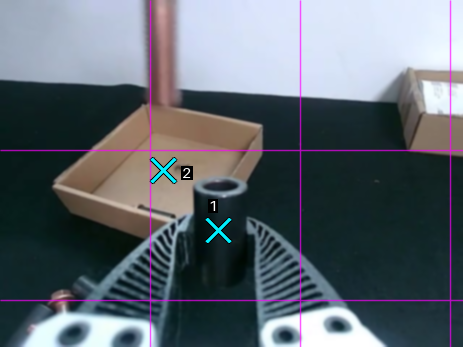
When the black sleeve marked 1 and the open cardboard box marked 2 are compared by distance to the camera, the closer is the black sleeve.
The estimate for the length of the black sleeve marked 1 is 4.1 centimetres.
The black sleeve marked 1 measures 1.9 centimetres across.
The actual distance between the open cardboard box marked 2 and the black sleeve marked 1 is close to 27.3 centimetres.
